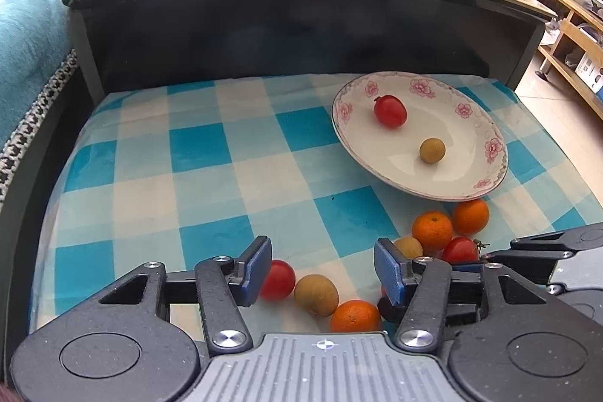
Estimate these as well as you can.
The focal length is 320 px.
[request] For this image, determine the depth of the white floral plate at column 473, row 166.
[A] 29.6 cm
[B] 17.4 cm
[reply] [A] 29.6 cm
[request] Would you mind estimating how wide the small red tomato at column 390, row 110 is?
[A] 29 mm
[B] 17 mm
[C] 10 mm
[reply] [A] 29 mm
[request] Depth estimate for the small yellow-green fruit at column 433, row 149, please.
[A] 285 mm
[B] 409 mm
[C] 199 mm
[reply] [A] 285 mm
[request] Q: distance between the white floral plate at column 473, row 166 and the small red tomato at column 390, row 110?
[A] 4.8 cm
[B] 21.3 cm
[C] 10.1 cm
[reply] [C] 10.1 cm
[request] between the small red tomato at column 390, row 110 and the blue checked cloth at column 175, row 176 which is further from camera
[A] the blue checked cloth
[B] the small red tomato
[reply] [B] the small red tomato
